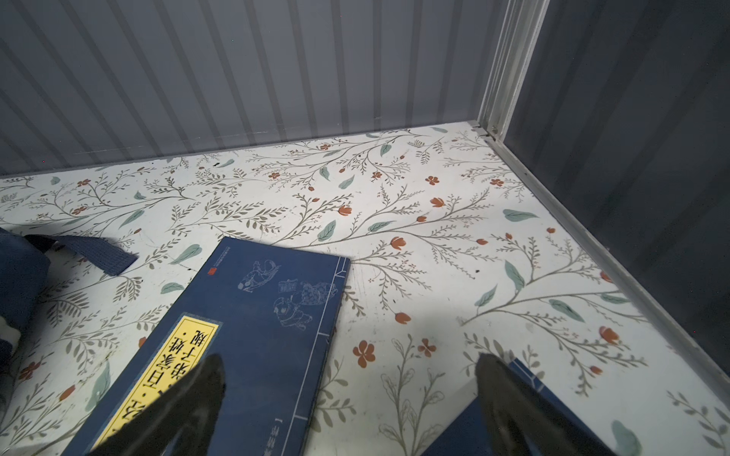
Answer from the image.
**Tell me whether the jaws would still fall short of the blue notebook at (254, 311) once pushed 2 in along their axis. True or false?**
True.

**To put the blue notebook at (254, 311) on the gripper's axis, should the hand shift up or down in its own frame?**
The gripper should go down.

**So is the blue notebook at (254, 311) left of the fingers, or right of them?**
Confirmed: left.

